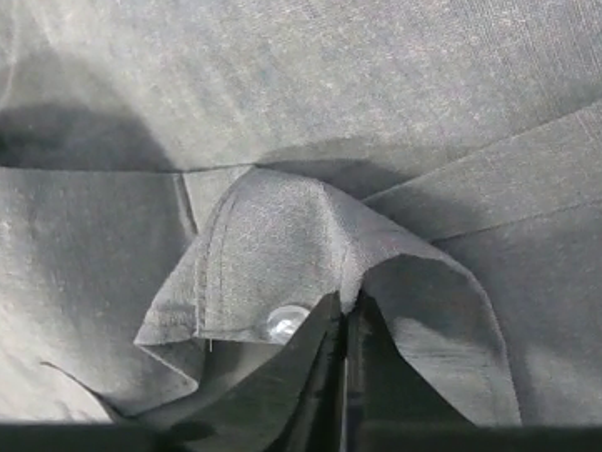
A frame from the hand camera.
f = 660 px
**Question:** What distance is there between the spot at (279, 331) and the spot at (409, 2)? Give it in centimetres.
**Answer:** Close to 8.3 cm.

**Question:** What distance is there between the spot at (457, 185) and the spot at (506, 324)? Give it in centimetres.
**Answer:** Close to 3.2 cm.

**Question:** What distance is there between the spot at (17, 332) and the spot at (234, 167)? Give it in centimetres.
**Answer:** Close to 7.6 cm.

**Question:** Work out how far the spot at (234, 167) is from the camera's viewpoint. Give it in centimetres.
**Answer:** It's roughly 16.2 cm from the lens.

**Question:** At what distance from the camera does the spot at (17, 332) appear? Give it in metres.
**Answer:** 0.183 m from the camera.

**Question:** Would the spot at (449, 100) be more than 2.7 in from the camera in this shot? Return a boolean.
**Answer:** true

